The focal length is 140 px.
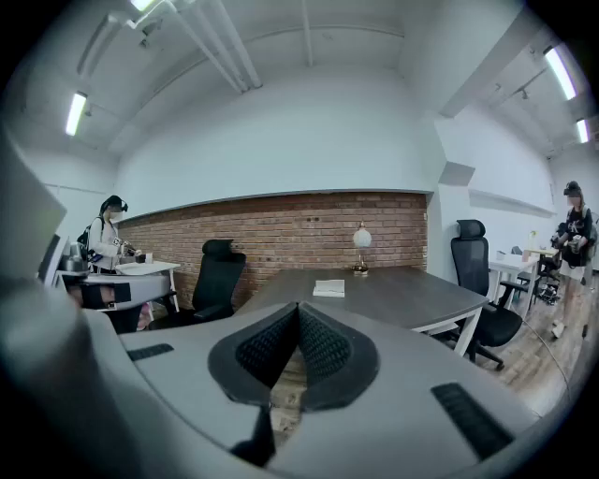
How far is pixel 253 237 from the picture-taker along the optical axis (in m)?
1.32

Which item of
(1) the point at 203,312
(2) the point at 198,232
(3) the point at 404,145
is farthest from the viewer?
(2) the point at 198,232

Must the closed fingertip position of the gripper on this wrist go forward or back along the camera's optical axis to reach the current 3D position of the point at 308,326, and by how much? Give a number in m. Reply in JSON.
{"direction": "back", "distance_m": 0.018}

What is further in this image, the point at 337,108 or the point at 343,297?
the point at 337,108

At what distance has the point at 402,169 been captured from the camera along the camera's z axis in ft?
3.21

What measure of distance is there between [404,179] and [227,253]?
1.64m

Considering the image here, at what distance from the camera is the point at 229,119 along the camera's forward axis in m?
1.18

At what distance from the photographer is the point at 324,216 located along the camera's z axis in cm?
122.0

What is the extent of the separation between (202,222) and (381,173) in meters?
1.85

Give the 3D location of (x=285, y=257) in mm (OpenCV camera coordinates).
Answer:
(-126, 181, 1283)

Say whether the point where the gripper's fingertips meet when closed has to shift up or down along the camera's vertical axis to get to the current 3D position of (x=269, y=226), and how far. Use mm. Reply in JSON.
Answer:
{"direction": "up", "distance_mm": 158}

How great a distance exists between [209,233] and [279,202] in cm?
87.0

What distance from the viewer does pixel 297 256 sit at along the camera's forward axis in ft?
4.16

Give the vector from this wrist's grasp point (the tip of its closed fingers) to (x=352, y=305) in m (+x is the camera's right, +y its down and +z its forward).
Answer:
(0.243, 0.250, 0.471)

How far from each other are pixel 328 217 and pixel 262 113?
4.113 ft

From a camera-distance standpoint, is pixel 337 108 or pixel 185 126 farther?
pixel 185 126

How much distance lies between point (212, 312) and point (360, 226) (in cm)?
114.0

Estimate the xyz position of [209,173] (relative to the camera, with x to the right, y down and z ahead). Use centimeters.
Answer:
(-92.2, -66.0, 122.6)

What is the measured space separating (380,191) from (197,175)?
1.80m

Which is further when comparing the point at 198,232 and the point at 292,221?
the point at 198,232

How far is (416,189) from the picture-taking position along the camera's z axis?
3.173 ft

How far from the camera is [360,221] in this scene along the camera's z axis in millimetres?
1177

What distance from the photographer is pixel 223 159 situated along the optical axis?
3.934ft

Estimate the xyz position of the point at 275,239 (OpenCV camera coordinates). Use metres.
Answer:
(-0.222, 0.017, 1.292)

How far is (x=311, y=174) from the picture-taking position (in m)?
1.09

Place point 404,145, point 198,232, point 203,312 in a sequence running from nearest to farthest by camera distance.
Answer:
1. point 203,312
2. point 404,145
3. point 198,232

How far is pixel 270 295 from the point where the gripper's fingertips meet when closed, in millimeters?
680
